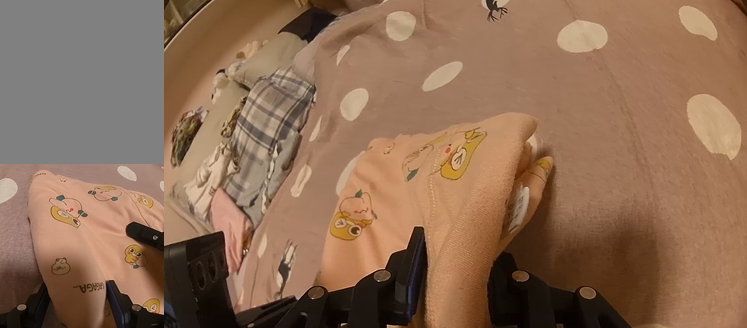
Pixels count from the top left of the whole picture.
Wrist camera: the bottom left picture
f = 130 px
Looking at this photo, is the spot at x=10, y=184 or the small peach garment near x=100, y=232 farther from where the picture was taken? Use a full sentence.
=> As for the spot at x=10, y=184 and the small peach garment near x=100, y=232, the farther away is the spot at x=10, y=184.
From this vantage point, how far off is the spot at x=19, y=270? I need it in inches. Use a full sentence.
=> From the viewpoint of this photo, the spot at x=19, y=270 is 4.4 in away.
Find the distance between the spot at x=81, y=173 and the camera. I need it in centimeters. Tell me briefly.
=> The depth of the spot at x=81, y=173 is 23.7 cm.
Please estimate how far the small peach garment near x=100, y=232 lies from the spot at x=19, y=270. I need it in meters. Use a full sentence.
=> The 3D distance between the small peach garment near x=100, y=232 and the spot at x=19, y=270 comes to 0.090 m.
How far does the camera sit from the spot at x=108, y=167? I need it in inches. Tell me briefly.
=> The spot at x=108, y=167 is at a depth of 11.6 in.
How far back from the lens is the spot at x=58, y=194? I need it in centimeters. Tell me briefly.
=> The spot at x=58, y=194 is at a depth of 12.9 cm.
